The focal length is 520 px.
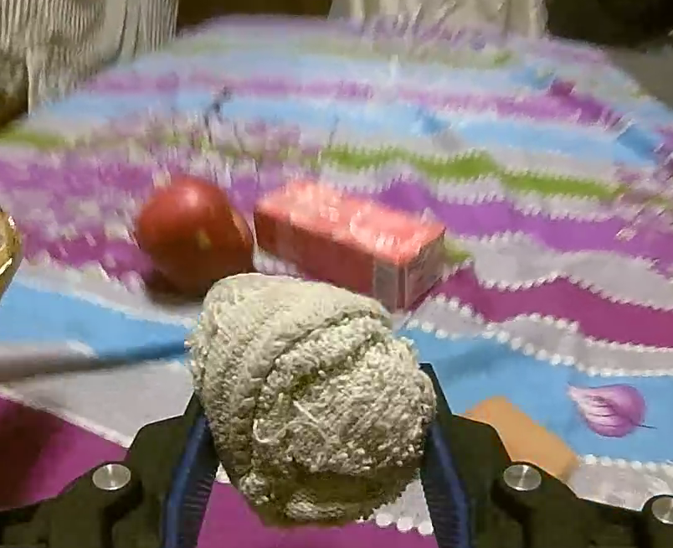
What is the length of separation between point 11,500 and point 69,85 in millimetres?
1354

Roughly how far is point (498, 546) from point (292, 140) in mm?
458

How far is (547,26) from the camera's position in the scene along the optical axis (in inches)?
51.67

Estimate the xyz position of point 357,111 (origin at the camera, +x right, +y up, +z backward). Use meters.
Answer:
(0.025, 0.181, -0.555)

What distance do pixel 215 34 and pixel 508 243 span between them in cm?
86.8

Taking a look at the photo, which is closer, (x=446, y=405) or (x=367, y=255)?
(x=446, y=405)

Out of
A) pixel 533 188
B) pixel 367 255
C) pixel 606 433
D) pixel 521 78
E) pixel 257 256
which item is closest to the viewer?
pixel 606 433

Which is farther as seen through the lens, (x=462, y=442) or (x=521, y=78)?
(x=521, y=78)

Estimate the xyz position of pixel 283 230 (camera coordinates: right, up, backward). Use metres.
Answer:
(-0.032, 0.027, -0.312)

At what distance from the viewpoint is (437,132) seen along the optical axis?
0.498m

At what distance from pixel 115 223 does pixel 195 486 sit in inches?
12.30

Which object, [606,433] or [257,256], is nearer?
[606,433]

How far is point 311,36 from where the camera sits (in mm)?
908

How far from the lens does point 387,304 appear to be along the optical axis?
0.284m

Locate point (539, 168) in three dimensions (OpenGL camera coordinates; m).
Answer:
(0.185, 0.094, -0.438)

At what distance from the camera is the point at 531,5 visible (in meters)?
1.251

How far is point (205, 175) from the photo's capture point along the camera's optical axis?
0.422m

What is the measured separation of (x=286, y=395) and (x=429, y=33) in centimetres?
100.6

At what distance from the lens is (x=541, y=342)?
250 mm

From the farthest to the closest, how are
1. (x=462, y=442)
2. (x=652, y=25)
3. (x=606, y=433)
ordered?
(x=652, y=25), (x=606, y=433), (x=462, y=442)

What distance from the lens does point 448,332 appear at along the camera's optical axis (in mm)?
257

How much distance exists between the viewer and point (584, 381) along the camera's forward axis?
0.762 feet

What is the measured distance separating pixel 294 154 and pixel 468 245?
199 mm
